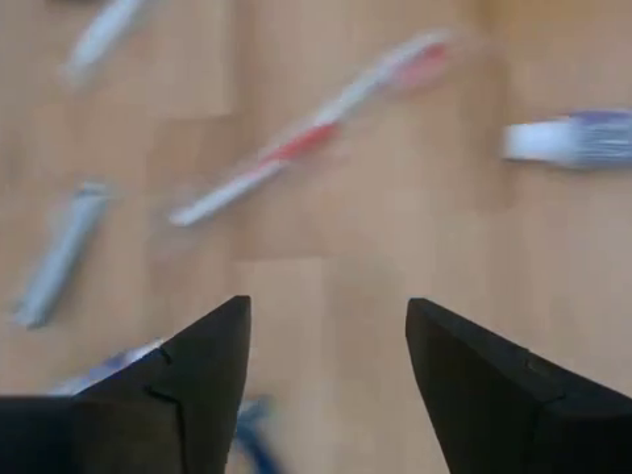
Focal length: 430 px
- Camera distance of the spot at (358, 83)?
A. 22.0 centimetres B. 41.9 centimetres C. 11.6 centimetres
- A
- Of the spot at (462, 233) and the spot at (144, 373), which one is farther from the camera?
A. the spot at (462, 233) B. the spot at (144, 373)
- A
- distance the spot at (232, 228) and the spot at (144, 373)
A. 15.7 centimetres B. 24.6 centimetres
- A
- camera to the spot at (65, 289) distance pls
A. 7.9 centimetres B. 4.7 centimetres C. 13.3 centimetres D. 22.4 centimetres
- D
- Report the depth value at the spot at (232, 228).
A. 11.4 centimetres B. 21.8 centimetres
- B
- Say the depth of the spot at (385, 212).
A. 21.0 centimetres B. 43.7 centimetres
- A
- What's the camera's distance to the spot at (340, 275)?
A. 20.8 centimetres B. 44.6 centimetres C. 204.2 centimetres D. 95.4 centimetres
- A
